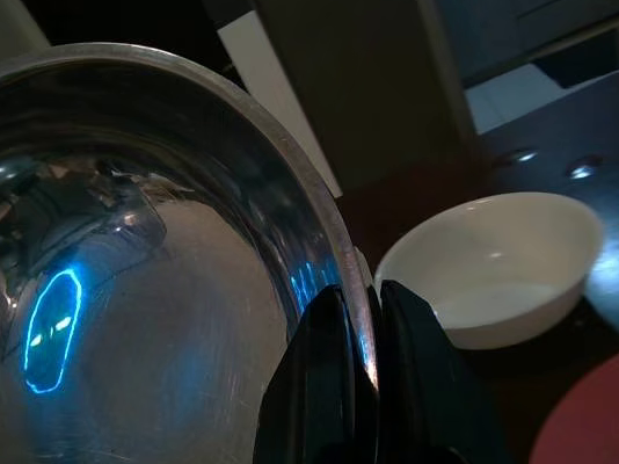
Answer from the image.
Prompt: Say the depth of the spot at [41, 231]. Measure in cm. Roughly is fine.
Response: 15 cm

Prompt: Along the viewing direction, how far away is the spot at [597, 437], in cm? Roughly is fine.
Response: 22 cm

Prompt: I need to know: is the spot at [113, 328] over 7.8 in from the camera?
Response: No

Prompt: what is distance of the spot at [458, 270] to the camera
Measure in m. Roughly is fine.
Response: 0.39 m

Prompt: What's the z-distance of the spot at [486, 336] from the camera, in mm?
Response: 286 mm

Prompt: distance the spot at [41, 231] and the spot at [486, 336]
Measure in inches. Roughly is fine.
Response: 10 in

